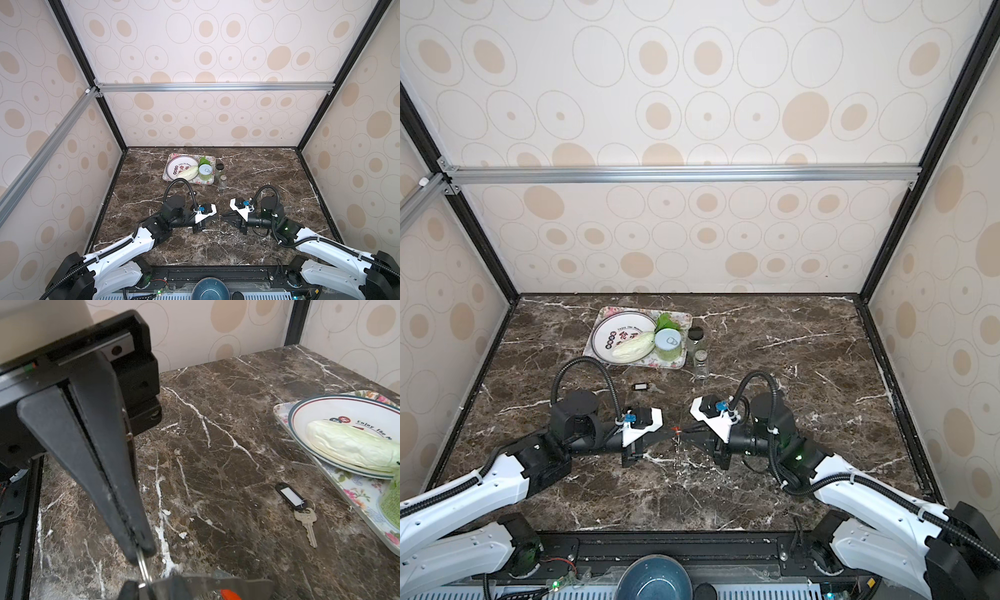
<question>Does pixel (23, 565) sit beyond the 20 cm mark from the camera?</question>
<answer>yes</answer>
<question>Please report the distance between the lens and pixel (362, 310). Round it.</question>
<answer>approx. 65 cm</answer>
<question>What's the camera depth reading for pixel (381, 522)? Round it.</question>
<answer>approx. 35 cm</answer>
